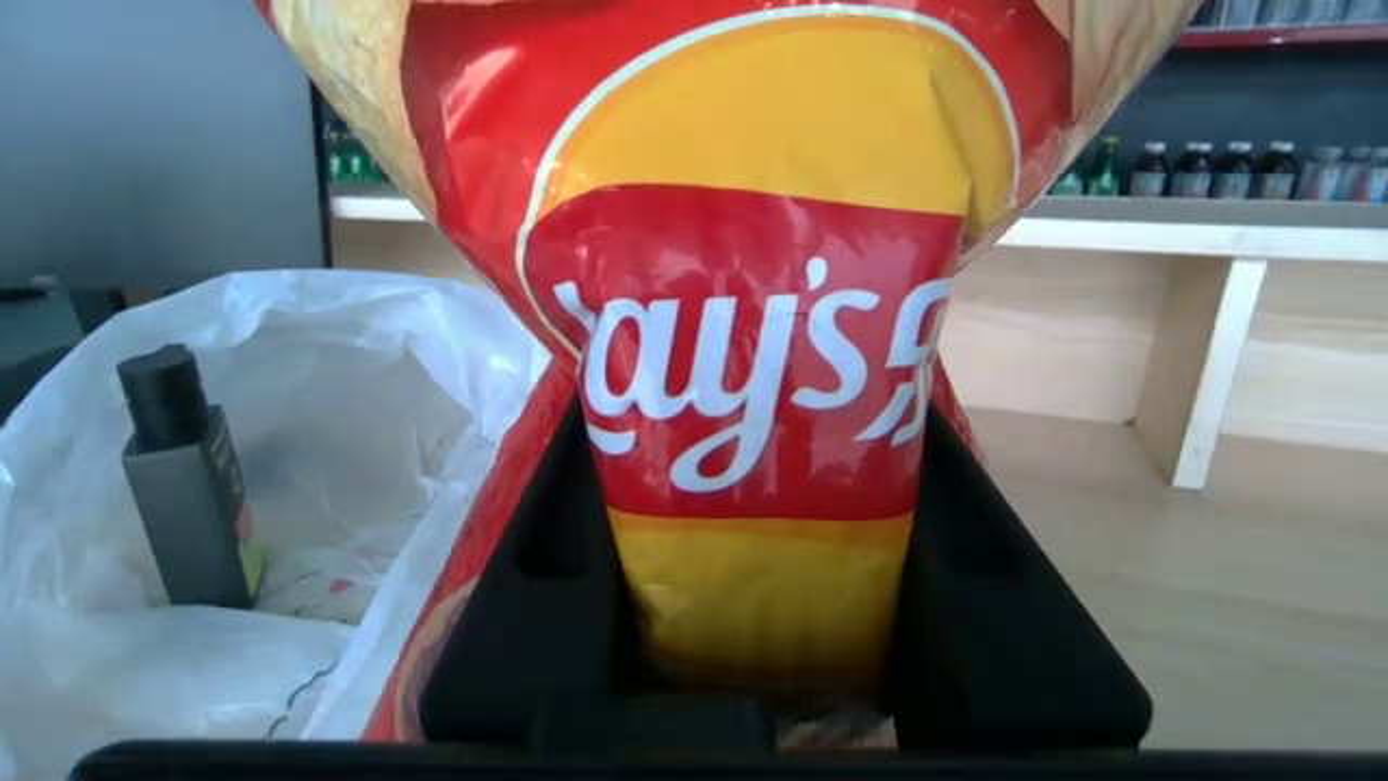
What's the end-to-end length of the bottle? Report lengths in inches. Round it. Just the number.

5

Not the pixel distance, the real one: how far is the bottle from the chips bag? Report lengths in inches. Round it. Just the number.

16

distance from camera to the bottle? Report lengths in inches. Round it. Just the number.

14

What's the camera depth reading for the chips bag? Report lengths in inches. Round it. Just the number.

3

